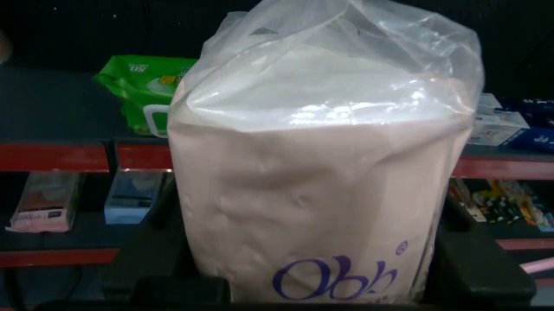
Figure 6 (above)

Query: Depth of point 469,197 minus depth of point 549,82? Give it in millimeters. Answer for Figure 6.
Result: My estimate is 204 mm.
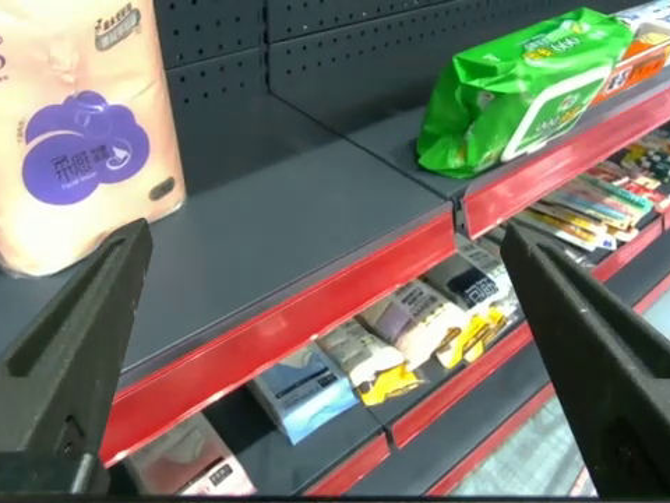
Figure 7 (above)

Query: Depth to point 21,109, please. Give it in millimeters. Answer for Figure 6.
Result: About 380 mm.
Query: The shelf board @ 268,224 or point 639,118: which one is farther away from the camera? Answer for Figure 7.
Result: Point 639,118 is the farther one.
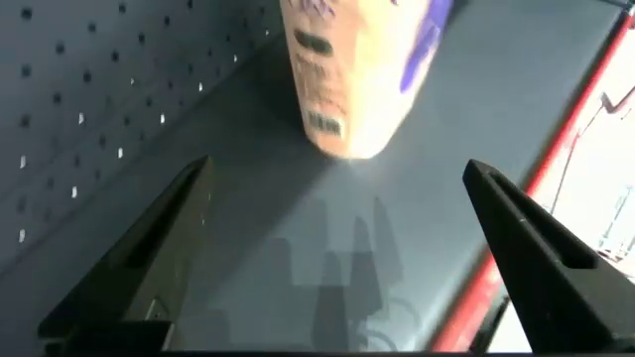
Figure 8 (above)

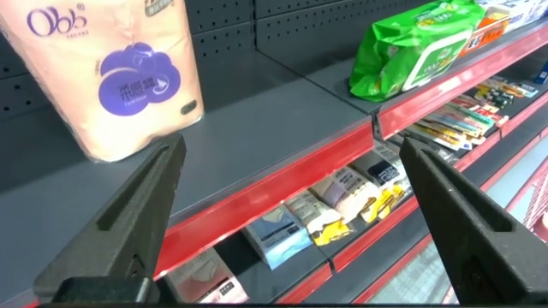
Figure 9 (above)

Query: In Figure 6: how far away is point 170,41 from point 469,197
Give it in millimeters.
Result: That's roughly 990 mm.
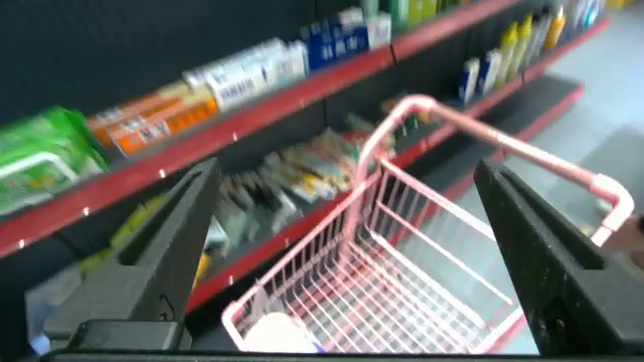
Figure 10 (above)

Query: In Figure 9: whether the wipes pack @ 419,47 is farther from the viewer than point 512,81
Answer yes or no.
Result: no
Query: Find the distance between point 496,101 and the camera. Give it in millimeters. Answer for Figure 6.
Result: I'd say 488 mm.
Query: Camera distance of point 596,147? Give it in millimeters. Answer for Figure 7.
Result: Around 541 mm.
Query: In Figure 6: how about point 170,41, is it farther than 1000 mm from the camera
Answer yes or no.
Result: no
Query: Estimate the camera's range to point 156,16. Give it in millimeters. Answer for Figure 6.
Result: Approximately 525 mm.
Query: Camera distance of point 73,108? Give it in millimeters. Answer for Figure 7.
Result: Estimated at 285 mm.
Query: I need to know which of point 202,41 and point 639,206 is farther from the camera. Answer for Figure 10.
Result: Point 639,206 is the farther one.
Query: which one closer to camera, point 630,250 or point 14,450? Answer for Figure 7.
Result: I'd say point 14,450.
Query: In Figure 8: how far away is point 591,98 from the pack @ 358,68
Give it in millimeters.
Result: Somewhere around 243 mm.
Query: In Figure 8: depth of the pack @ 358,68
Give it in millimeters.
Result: Around 185 mm.
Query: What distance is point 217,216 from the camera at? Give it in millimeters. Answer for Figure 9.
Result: The depth is 303 mm.
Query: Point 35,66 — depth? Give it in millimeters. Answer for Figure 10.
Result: Roughly 666 mm.
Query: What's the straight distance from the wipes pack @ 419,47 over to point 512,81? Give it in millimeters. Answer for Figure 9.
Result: It comes to 1281 mm.
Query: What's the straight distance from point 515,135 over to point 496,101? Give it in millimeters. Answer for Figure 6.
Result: roughly 66 mm
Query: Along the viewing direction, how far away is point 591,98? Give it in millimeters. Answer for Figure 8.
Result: Its depth is about 288 mm.
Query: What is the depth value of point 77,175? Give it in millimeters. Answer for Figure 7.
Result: That's 310 mm.
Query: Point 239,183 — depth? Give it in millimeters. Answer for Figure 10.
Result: Close to 1022 mm.
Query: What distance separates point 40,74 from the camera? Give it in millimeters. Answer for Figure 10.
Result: Close to 676 mm.
